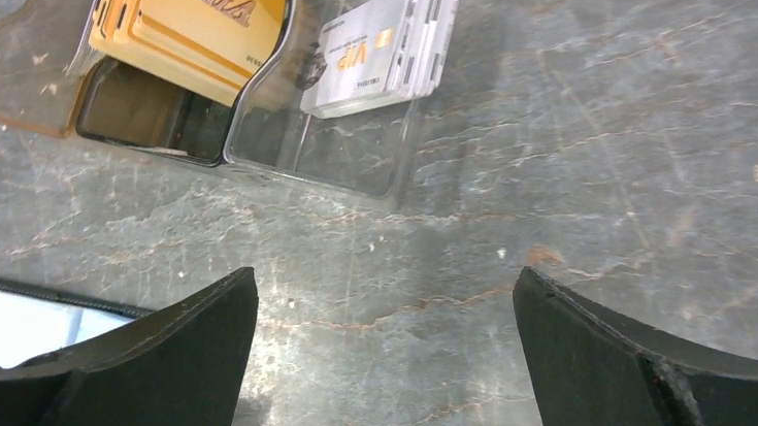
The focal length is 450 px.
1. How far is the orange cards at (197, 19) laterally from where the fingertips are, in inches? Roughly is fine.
4 in left
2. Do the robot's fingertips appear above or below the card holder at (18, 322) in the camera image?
Above
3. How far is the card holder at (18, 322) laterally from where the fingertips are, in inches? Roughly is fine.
9 in left
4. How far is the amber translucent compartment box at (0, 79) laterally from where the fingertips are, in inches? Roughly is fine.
10 in left
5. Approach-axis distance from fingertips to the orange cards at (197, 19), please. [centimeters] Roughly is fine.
14 cm
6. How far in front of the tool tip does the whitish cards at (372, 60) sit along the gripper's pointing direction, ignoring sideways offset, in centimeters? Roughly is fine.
11 cm
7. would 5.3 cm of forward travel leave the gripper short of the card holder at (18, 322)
No
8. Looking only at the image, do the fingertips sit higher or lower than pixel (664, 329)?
Higher
